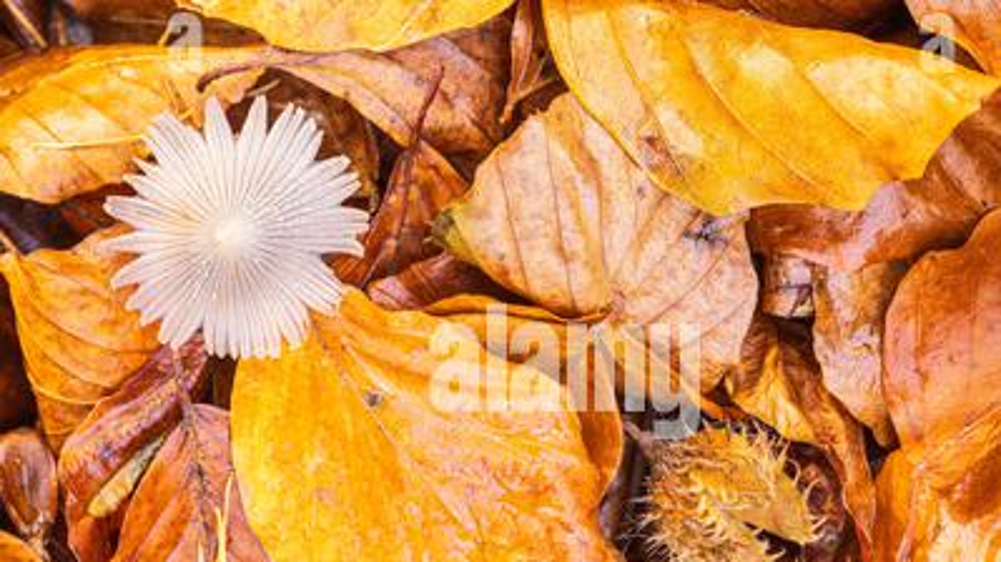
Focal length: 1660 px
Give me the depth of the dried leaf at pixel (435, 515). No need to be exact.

The range from the camera to the dried leaf at pixel (435, 515) is 0.22 metres.

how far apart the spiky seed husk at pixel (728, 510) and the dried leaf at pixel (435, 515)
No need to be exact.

The distance of the spiky seed husk at pixel (728, 510) from the dried leaf at pixel (435, 515) is about 0.04 metres.

